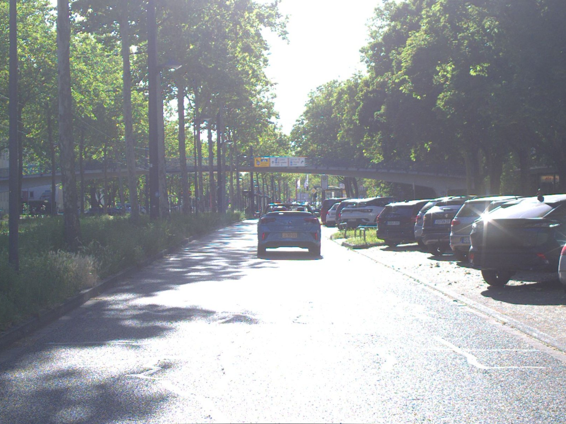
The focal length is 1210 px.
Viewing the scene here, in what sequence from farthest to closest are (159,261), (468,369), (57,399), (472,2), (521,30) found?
(472,2)
(521,30)
(159,261)
(468,369)
(57,399)

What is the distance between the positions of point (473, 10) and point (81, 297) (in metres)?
26.7

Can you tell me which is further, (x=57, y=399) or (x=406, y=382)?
(x=406, y=382)

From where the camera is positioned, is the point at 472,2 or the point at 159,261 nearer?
the point at 159,261

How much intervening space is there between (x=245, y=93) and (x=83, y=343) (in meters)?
59.0

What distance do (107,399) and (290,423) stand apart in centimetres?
166

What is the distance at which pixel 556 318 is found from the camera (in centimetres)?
1560

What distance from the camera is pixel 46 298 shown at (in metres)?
15.0

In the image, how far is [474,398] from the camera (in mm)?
9590

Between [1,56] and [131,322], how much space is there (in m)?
45.6

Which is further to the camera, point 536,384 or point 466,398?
point 536,384

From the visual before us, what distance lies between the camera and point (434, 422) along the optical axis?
8528mm

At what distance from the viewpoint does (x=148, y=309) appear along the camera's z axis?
56.4 ft

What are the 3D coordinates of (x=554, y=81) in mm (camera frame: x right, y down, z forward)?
(6916, -3318, 30968)

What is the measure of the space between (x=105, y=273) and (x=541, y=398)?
11.2 m

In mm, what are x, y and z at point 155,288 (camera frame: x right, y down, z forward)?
(-2239, 1331, 21195)

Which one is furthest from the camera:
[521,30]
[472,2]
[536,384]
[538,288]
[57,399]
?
[472,2]

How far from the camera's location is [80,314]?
16.2 metres

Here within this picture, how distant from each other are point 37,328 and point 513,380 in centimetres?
546

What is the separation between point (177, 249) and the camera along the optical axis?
113 feet

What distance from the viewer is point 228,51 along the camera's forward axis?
59.6m

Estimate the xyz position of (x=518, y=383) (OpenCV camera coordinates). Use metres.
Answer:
(2.00, 1.45, 10.32)

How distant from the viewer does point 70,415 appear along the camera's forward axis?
8.69m
